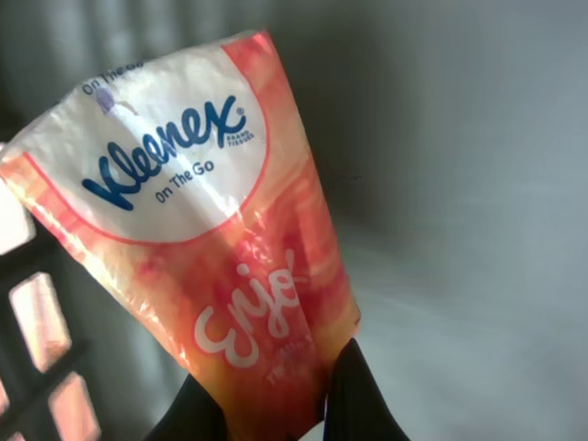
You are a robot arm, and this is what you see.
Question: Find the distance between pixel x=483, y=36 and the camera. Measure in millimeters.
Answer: Maybe 98 mm.

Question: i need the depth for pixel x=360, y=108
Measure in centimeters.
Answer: 10.6 cm or so.

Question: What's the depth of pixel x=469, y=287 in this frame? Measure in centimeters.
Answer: Roughly 12.2 cm.

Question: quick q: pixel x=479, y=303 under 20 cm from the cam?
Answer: Yes

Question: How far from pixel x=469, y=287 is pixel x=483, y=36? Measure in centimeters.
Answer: Straight line: 6.8 cm.

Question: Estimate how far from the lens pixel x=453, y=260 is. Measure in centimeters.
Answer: Estimated at 11.9 cm.

